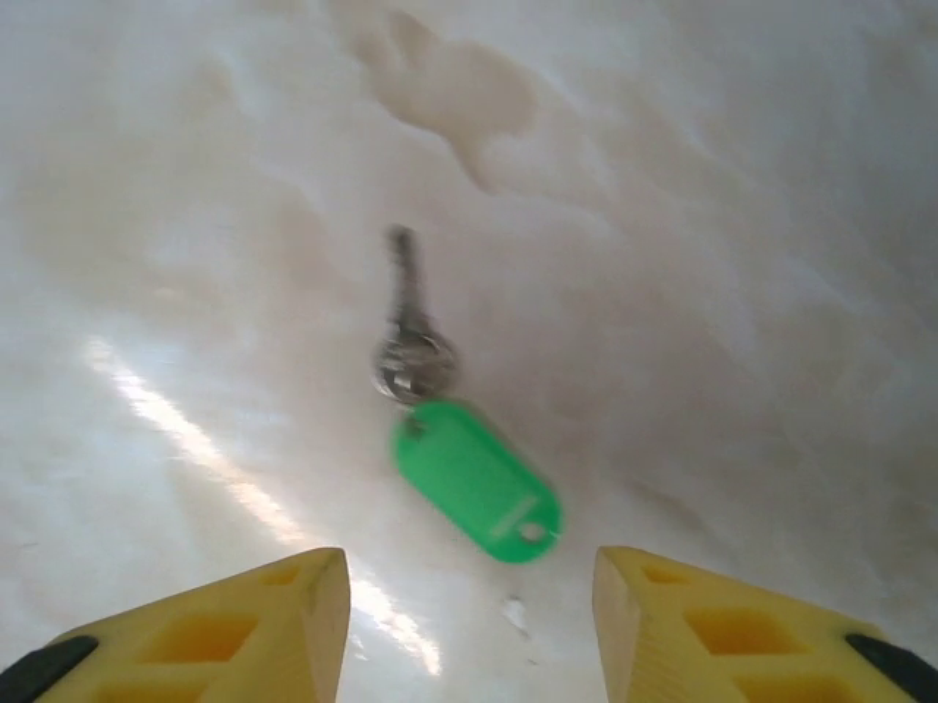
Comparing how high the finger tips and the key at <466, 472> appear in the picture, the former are lower.
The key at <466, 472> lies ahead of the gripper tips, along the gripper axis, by 4.4 cm.
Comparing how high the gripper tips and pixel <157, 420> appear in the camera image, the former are lower.
